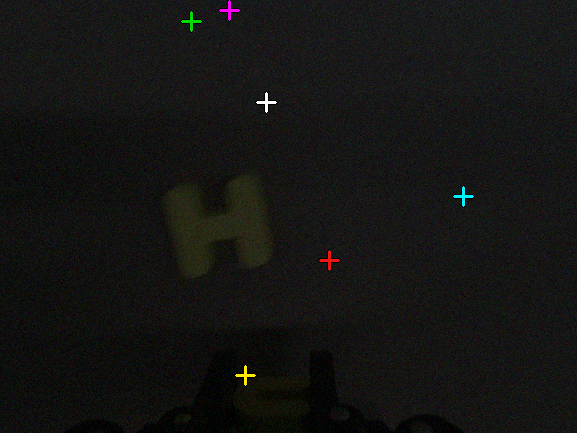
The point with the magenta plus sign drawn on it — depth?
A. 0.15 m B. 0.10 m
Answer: A
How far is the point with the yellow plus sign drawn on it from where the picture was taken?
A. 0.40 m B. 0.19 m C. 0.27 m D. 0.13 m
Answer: B
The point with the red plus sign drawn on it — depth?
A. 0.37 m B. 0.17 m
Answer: B
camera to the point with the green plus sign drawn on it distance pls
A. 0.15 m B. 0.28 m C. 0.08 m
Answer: A
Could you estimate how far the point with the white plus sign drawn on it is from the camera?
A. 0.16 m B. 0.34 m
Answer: A
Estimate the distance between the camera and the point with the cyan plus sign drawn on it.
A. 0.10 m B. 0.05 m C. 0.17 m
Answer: C
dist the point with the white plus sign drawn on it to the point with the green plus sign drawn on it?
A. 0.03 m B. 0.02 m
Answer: A
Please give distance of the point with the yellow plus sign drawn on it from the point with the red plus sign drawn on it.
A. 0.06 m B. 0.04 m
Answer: A
